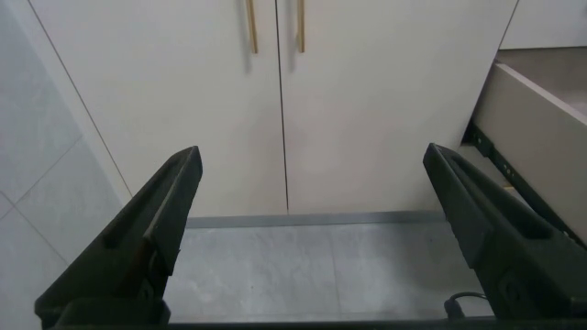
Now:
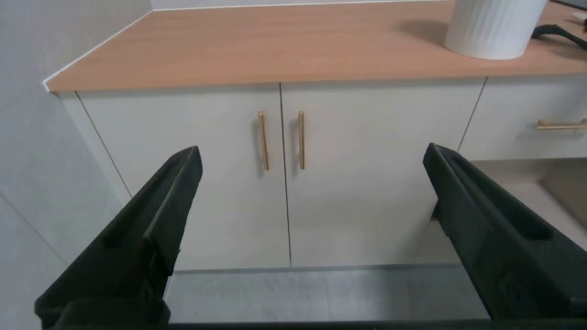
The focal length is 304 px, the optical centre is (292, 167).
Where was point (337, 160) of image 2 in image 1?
[345, 45]
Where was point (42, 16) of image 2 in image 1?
out of view
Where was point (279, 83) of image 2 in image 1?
out of view
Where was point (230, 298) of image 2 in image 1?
[217, 254]
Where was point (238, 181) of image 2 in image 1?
[221, 78]
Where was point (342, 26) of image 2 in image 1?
out of view
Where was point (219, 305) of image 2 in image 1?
[204, 261]
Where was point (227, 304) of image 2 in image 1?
[213, 261]
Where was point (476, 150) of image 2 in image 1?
[525, 31]
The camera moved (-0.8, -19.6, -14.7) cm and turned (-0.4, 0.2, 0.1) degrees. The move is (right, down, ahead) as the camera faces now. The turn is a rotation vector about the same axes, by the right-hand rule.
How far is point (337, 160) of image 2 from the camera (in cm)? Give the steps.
Same point in image 1: (345, 45)
Lens distortion: small
Without the rotation = (345, 45) rotated by (0.4, -0.2, -0.1) degrees = (344, 43)
Parallax in y = 43 - 160 = -117 px
Pixels from centre = 43 - 167 = -124 px
Depth = (focal length · move down - pixels from centre · move ahead) / parallax = (304 · (-19.6) - (-124) · (-14.7)) / (-117) = (-5958.4 - 1822.8) / (-117) = -7781.2 / (-117) = 66.5 cm
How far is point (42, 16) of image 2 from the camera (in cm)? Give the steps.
Same point in image 1: out of view, so can't triangulate
Depth by eye ≈ 52.1 cm
